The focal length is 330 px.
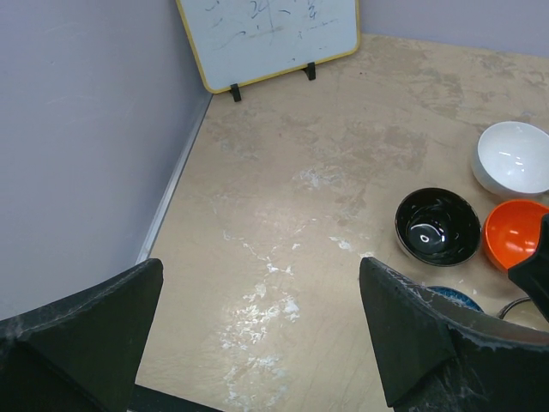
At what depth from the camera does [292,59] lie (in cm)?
60.1

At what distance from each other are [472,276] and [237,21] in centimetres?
53.5

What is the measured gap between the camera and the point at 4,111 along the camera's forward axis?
0.999ft

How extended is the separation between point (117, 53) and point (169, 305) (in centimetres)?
35.0

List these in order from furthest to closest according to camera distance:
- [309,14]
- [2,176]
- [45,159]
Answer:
[309,14] → [45,159] → [2,176]

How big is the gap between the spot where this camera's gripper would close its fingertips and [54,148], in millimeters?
333

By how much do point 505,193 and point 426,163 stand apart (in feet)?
0.403

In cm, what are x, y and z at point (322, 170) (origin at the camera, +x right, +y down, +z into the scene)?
(7.2, -6.4, 55.2)

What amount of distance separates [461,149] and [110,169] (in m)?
0.547

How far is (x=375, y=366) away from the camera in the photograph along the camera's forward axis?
43.8cm

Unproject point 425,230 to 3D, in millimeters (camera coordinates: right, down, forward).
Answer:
(214, 31, 484)

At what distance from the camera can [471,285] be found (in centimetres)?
46.9

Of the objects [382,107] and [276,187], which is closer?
[276,187]

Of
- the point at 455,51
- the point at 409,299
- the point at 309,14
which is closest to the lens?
the point at 409,299

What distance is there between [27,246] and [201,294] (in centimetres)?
22.3

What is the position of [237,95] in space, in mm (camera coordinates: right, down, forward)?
(-75, -205, 604)

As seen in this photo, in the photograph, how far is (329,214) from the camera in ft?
1.712

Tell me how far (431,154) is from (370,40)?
272 millimetres

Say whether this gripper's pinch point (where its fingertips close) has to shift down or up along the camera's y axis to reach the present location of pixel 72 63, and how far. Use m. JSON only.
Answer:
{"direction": "up", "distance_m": 0.185}

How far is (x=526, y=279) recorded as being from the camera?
28.7 cm

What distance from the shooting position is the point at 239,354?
45.3 cm

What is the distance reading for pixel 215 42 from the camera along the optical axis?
0.549 metres

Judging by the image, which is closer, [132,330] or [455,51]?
[132,330]

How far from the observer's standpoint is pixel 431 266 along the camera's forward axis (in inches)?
18.98

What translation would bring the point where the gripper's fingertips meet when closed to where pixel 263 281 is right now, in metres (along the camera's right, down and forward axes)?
(-0.014, 0.080, 0.341)

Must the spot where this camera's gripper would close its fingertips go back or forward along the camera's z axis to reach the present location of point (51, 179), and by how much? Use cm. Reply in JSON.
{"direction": "forward", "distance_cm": 22.0}

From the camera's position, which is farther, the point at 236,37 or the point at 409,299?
the point at 236,37
